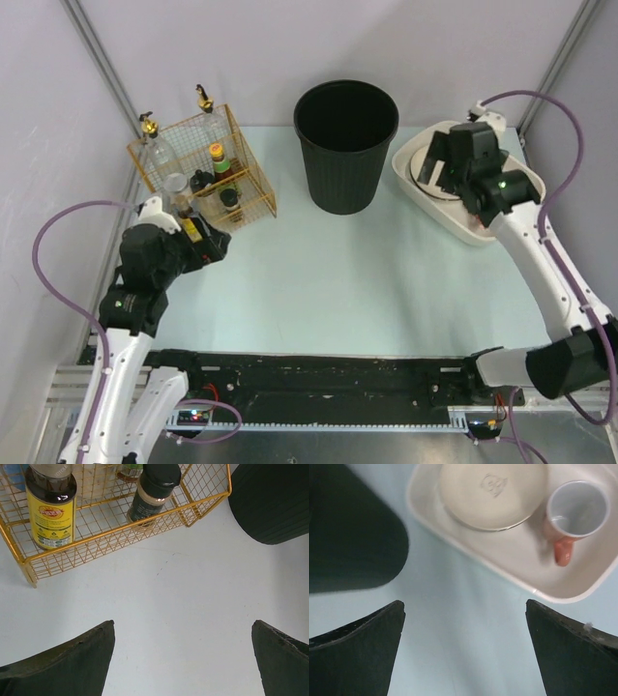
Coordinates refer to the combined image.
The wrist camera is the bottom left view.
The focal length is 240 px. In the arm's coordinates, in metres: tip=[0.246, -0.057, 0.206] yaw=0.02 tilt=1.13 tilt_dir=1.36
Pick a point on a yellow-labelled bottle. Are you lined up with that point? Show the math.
Yellow-labelled bottle: pixel (51, 510)
Going straight down, the gripper lands at: (122, 636)
Error right in the image ~ -0.088 m
Error up in the image ~ 0.098 m
Image right, in the arm's axes = (cos(yaw), sin(yaw)) = (cos(0.02), sin(0.02)) = (1.000, 0.020)
Image up, in the arm's axes = (-sin(yaw), cos(yaw)) = (-0.020, 1.000)
Move = error right * image right + error up * image up = -0.088 * (1.000, 0.020) + 0.098 * (-0.020, 1.000) = (-0.090, 0.096) m
Goal = tip + move = (0.246, -0.057) + (-0.090, 0.096) = (0.156, 0.039) m
Distance to move = sqrt((-0.090)**2 + 0.096**2) = 0.132 m
Lined up (within 0.02 m)? 0.132 >= 0.02, so no
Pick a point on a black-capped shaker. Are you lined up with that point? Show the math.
Black-capped shaker: pixel (153, 488)
Going straight down, the gripper lands at: (122, 636)
Error right in the image ~ 0.001 m
Error up in the image ~ 0.148 m
Image right, in the arm's axes = (cos(yaw), sin(yaw)) = (cos(0.02), sin(0.02)) = (1.000, 0.020)
Image up, in the arm's axes = (-sin(yaw), cos(yaw)) = (-0.020, 1.000)
Move = error right * image right + error up * image up = 0.001 * (1.000, 0.020) + 0.148 * (-0.020, 1.000) = (-0.002, 0.148) m
Goal = tip + move = (0.246, -0.057) + (-0.002, 0.148) = (0.244, 0.091) m
Distance to move = sqrt((-0.002)**2 + 0.148**2) = 0.148 m
Lined up (within 0.02 m)? 0.148 >= 0.02, so no
